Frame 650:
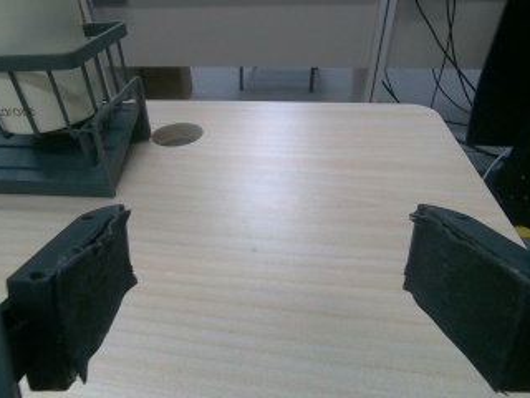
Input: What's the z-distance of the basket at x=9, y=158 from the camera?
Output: ~10.7 inches.
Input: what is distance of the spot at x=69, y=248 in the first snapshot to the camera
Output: ~2.6 inches.
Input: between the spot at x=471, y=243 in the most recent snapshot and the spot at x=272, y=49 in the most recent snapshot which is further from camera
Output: The spot at x=272, y=49 in the most recent snapshot.
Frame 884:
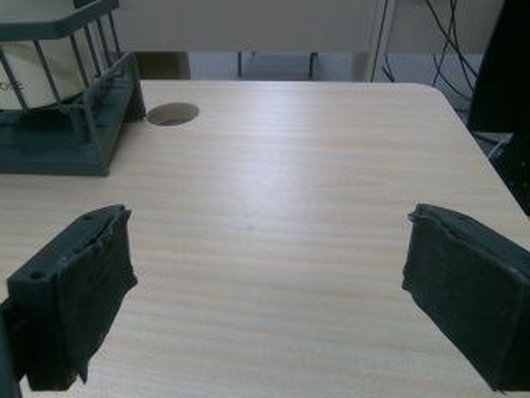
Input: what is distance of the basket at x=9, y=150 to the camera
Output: ~10.0 inches.
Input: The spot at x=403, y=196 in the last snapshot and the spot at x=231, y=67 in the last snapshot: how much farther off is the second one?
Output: ~81.1 inches.
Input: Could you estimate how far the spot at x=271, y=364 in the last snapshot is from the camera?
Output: ~5.9 inches.
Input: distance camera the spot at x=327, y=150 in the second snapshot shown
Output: ~11.1 inches.
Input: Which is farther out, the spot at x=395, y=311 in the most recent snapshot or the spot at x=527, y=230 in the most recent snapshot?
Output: The spot at x=527, y=230 in the most recent snapshot.
